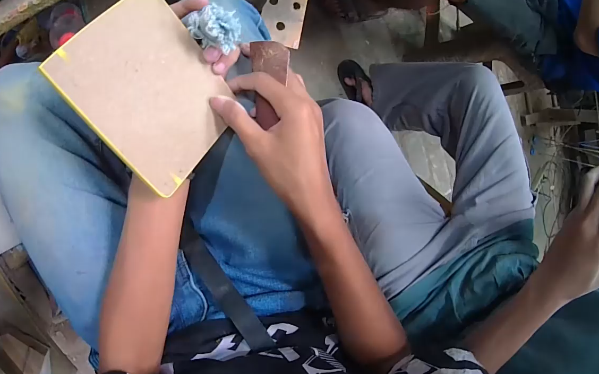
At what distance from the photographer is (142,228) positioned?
248 millimetres

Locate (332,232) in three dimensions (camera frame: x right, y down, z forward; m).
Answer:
(0.029, 0.037, 0.272)

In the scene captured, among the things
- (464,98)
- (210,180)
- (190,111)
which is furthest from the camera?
(464,98)

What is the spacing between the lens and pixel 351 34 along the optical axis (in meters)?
1.010

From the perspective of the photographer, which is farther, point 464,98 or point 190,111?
point 464,98

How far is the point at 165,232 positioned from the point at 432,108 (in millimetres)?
656

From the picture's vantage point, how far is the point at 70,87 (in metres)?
0.166

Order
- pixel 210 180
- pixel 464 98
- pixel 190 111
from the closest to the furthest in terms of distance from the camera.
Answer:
1. pixel 190 111
2. pixel 210 180
3. pixel 464 98

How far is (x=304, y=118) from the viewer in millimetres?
247

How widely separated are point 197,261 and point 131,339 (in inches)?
4.39

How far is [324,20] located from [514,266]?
0.855 m

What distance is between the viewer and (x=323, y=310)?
1.229 feet

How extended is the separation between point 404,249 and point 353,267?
0.229 metres

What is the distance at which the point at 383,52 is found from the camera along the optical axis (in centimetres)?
107.2

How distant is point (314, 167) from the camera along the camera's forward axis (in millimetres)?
255

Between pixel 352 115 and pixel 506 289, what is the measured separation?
1.249 feet

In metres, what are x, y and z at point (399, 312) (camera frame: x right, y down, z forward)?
(0.170, 0.195, 0.484)

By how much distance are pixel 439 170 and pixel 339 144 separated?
0.905 metres

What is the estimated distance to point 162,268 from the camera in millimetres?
270

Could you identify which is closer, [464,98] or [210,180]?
[210,180]

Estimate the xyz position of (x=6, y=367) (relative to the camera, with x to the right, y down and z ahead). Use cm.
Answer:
(-49.4, 32.4, 33.1)

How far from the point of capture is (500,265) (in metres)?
0.474
